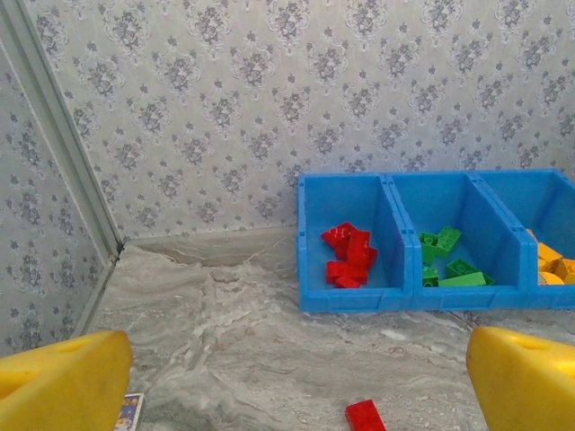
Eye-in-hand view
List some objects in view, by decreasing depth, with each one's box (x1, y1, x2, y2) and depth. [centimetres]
1. blue plastic bin: [297, 174, 413, 312]; 65.0 cm
2. blue plastic bin: [390, 172, 528, 310]; 64.4 cm
3. blue plastic bin: [477, 170, 575, 309]; 63.2 cm
4. red toy brick: [321, 222, 357, 249]; 62.5 cm
5. green toy brick: [436, 226, 462, 258]; 61.2 cm
6. red toy brick: [367, 248, 377, 269]; 58.6 cm
7. green toy brick: [420, 233, 438, 265]; 58.1 cm
8. red toy brick: [326, 261, 367, 284]; 55.9 cm
9. red toy brick: [347, 230, 370, 268]; 55.4 cm
10. green toy brick: [446, 259, 480, 278]; 55.2 cm
11. red toy brick: [335, 276, 360, 288]; 52.7 cm
12. green toy brick: [422, 267, 439, 287]; 50.2 cm
13. green toy brick: [438, 272, 486, 287]; 49.0 cm

